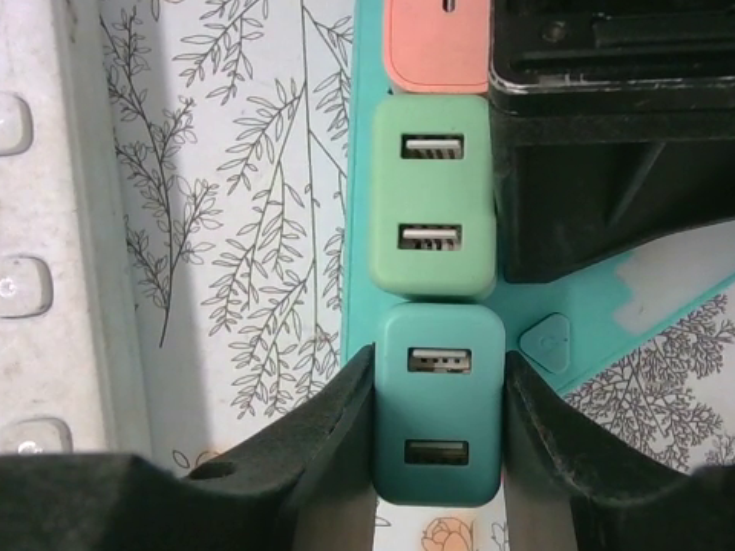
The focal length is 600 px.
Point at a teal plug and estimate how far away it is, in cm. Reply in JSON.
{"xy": [440, 349], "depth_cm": 12.0}
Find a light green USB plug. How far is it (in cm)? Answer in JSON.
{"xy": [434, 222], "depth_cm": 12.0}
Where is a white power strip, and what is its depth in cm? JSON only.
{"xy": [49, 371], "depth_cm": 15.4}
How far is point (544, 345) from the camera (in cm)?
15.9
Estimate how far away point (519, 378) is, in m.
0.12
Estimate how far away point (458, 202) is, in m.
0.12
